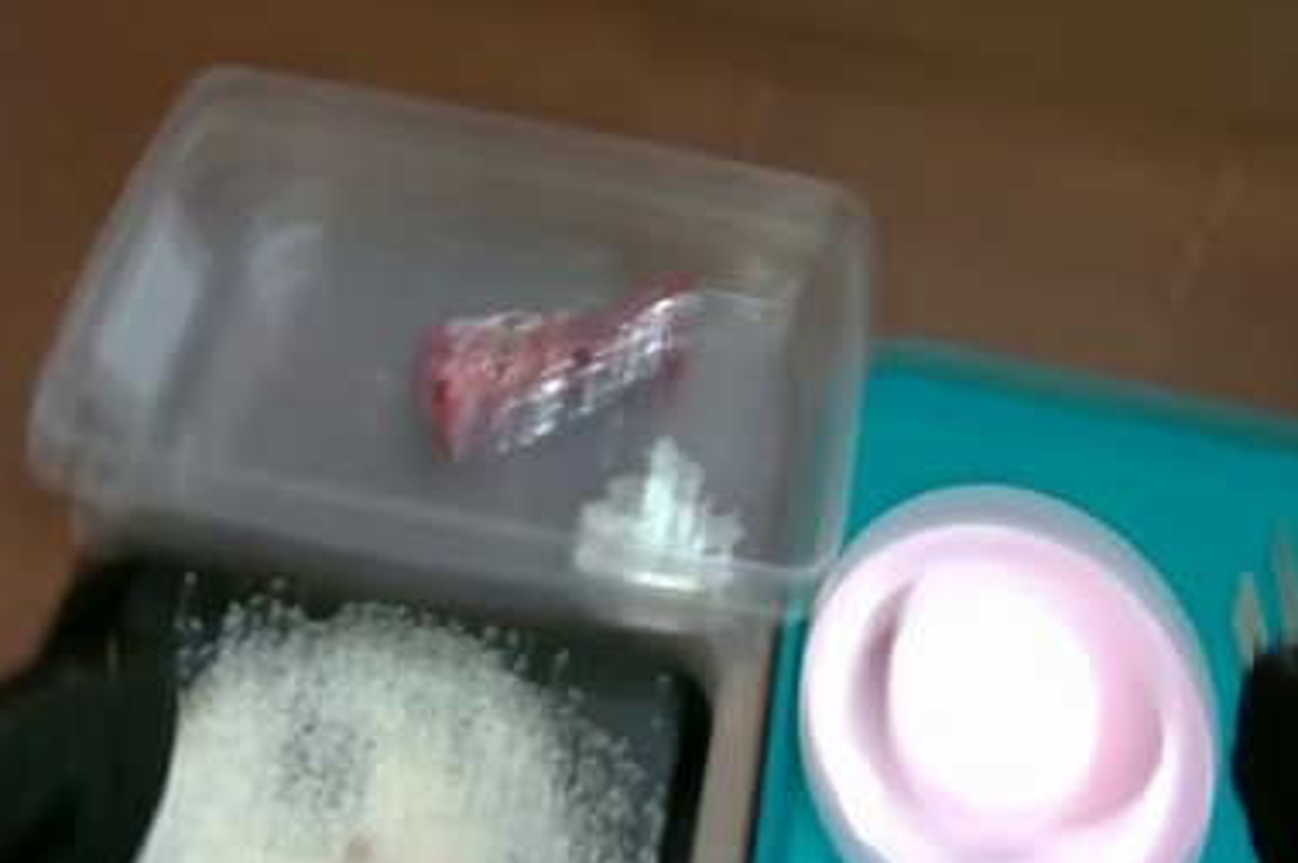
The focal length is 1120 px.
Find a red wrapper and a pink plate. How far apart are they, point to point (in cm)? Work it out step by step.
Red wrapper: at (525, 368), depth ≈ 52.5 cm
Pink plate: at (1005, 696), depth ≈ 49.3 cm
Difference in the image plane ≈ 26.1 cm
Depth difference = 52.5 - 49.3 = 3.2 cm
Straight-line distance = sqrt(difference in the image plane^2 + depth difference^2) = sqrt(26.1^2 + 3.2^2) = 26.3 cm
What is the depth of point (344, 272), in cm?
57.1
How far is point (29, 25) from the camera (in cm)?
63.1
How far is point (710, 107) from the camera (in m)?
0.666
